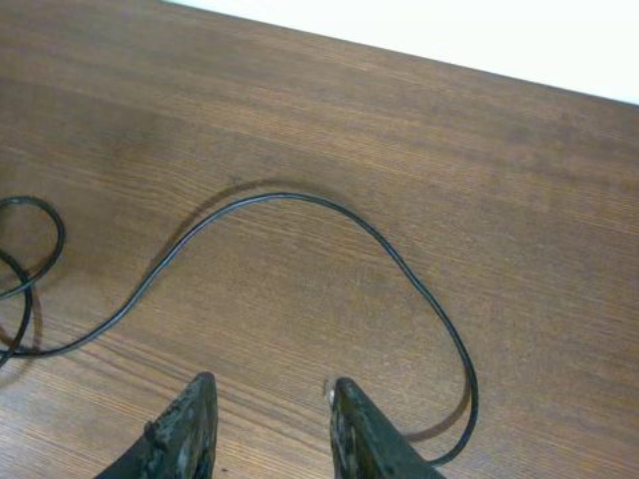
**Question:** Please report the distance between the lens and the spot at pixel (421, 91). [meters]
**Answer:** approximately 0.481 m

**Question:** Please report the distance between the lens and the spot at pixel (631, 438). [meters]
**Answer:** approximately 0.391 m

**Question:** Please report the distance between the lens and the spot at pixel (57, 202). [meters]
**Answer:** approximately 0.423 m

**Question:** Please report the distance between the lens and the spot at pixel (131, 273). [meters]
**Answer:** approximately 0.406 m

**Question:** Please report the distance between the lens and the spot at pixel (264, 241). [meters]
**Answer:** approximately 0.423 m

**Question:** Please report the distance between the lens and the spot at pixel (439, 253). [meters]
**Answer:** approximately 0.429 m

